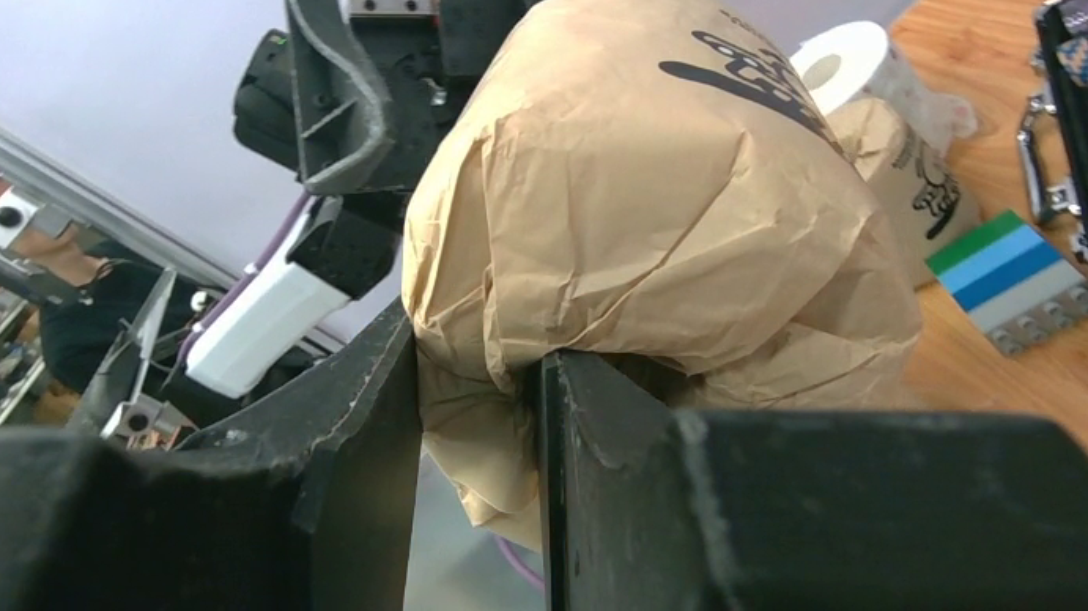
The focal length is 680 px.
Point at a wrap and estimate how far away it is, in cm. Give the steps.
Position in the image: (646, 221)
Endpoints: (414, 326), (841, 154)
Span in the image = sqrt((841 - 414)**2 + (326 - 154)**2) = 460 px
Physical span ~ 7.8 cm
Depth = focal length * physical span / span in the image = 680 * 7.8 / 460 = 11.5 cm
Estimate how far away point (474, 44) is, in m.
0.315
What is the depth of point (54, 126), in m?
0.730
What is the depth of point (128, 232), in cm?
78.9
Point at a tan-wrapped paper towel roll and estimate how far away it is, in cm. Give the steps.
Position in the image: (925, 200)
Endpoints: (868, 98), (946, 244)
Span in the image = sqrt((946 - 868)**2 + (244 - 98)**2) = 166 px
Physical span ~ 11.9 cm
Depth = focal length * physical span / span in the image = 680 * 11.9 / 166 = 48.7 cm
